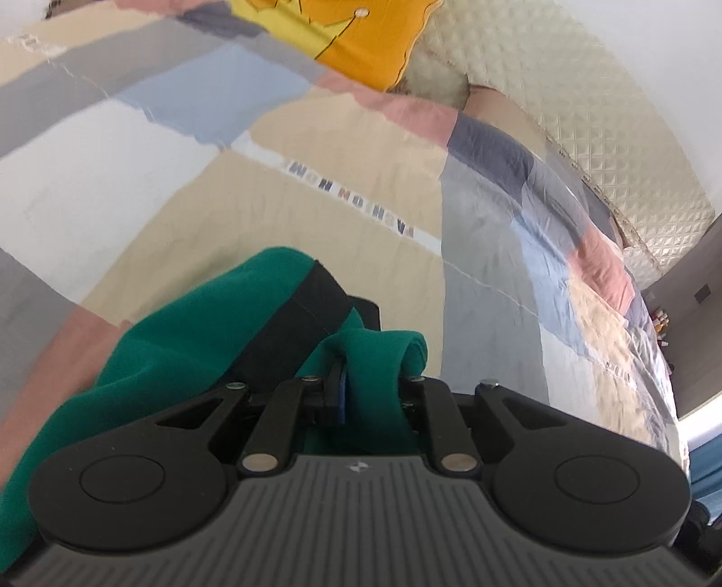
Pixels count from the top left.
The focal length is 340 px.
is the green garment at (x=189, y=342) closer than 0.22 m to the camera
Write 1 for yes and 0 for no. 1
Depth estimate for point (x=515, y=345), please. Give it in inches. Roughly 12.9 in.
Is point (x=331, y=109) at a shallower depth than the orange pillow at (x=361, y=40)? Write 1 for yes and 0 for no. 1
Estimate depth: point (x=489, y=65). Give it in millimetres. Roughly 683 mm.
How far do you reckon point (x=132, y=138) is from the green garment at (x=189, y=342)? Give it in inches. Straight line: 8.4 in.
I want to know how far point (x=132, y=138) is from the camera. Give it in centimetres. 22.2 cm, roughly.
